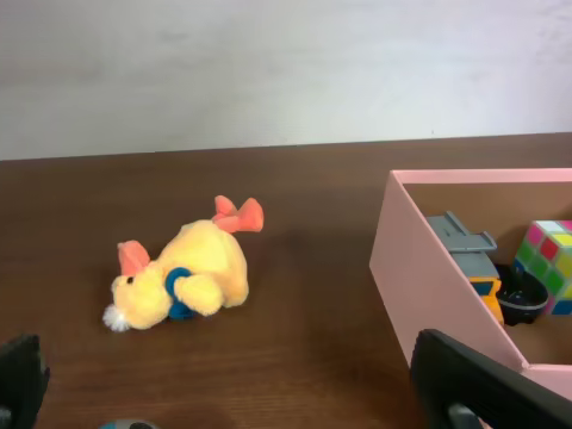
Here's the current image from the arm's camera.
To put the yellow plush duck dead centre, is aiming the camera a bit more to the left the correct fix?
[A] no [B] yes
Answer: [B]
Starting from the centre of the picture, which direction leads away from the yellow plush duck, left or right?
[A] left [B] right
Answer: [B]
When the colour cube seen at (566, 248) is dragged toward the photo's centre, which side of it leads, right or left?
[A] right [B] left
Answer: [B]
